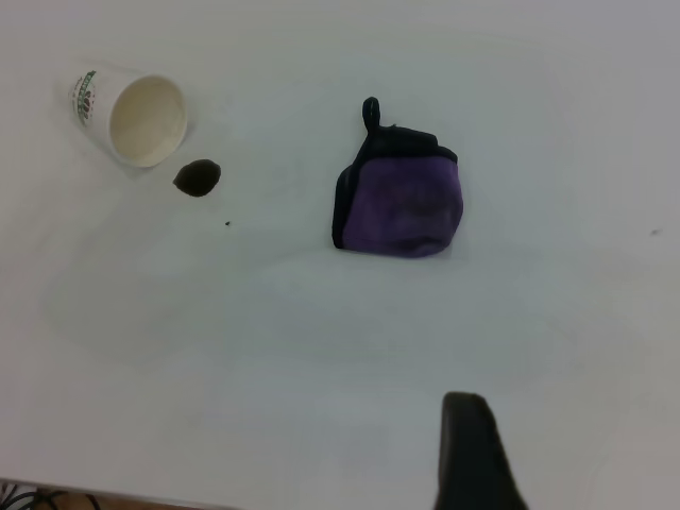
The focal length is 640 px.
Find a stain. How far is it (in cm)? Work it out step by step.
Location: (197, 177)
Edge pixels: (187, 193), (209, 160)
Size in the image = sqrt((209 - 187)**2 + (193 - 160)**2) = 40 px
True size ~ 4.0 cm
Distance from the camera = focal length * true size / size in the image = 640 * 4.0 / 40 = 64.0 cm
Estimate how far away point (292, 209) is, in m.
0.589
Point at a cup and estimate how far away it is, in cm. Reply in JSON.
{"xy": [133, 112], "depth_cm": 60.0}
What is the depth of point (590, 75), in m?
0.641
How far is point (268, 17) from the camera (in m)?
0.725
